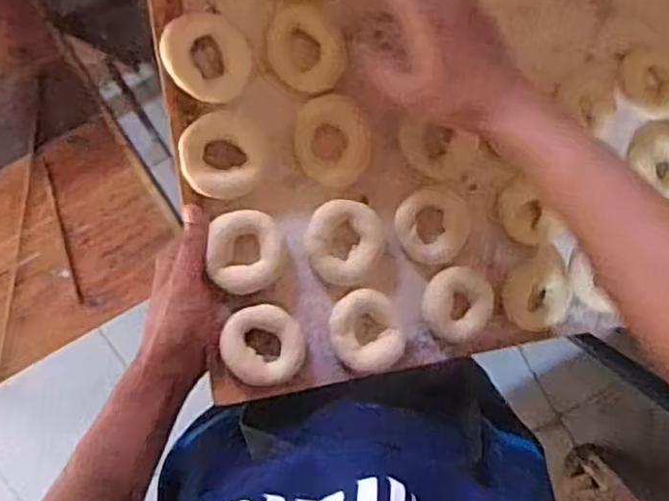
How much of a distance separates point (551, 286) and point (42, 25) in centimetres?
68.7

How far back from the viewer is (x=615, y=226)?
469 mm

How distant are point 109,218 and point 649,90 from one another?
0.674m

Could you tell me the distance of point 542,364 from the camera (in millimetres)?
1646

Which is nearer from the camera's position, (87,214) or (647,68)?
(647,68)

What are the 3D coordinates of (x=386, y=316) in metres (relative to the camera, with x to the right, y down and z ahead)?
(0.047, 0.059, 0.609)

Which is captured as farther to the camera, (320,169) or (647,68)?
(647,68)

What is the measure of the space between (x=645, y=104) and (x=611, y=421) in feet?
3.655

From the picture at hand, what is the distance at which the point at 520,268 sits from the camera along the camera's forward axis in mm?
645

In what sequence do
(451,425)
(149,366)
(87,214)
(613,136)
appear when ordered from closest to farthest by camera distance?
(149,366), (451,425), (613,136), (87,214)

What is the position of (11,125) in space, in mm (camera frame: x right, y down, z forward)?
(-413, -160, 914)

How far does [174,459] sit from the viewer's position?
2.150 feet

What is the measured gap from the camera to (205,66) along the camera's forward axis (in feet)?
1.888

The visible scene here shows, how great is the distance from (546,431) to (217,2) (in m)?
1.398

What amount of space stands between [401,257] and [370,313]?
6.1cm

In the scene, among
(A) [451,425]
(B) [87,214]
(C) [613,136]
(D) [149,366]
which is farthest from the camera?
(B) [87,214]

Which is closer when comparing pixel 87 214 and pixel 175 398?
pixel 175 398

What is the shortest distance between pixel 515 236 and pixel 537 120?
0.158m

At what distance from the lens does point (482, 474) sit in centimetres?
53.4

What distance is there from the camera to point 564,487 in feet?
5.136

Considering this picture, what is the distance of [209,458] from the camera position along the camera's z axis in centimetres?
60.8

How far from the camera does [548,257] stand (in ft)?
2.137

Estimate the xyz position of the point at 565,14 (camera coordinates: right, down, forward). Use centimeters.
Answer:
(22.5, -23.0, 67.2)
